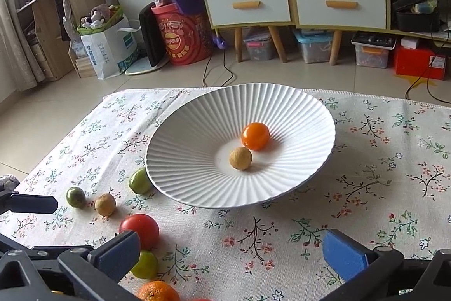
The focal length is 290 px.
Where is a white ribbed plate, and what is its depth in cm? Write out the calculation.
Position in the image: (195, 169)
Opposite edges: (145, 158), (335, 133)
Size in pixels = √((335 − 145)² + (158 − 133)²) = 192 px
Physical size ≈ 20.4 cm
Depth = focal length × physical size ÷ size in pixels = 290 × 20.4 ÷ 192 = 30.8 cm
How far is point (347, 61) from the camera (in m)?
1.145
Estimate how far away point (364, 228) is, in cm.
24.0
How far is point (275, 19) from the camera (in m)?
1.074
